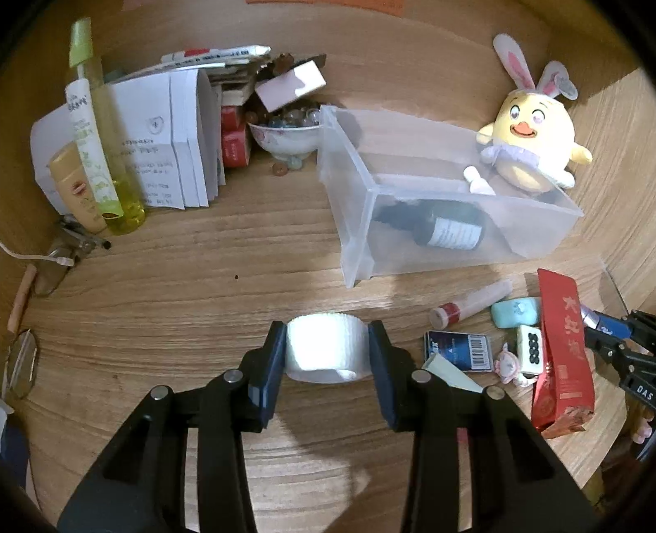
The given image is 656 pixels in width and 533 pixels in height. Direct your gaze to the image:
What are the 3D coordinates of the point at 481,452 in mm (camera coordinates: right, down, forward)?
(44, 53, 47)

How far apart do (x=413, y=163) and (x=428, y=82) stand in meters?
0.165

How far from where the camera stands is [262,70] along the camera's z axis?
215 mm

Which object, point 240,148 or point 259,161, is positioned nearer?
point 240,148

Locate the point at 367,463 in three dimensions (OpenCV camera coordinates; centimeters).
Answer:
(2.0, 10.0, 9.9)

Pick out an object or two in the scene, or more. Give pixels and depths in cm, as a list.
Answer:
- white tape roll [326, 353]: 9.8 cm

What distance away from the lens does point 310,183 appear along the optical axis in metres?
0.255

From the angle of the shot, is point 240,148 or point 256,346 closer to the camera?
point 256,346

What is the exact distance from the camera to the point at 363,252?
150 millimetres

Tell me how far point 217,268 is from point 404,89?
35.1 cm

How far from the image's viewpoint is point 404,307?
0.165 meters

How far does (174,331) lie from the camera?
0.138 meters

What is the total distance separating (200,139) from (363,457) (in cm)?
24.3

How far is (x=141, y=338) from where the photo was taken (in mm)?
130

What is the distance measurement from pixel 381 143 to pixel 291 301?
199 mm

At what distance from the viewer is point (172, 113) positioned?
5.67 inches

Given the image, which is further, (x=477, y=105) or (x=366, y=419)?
(x=477, y=105)

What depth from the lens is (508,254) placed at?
0.190 metres
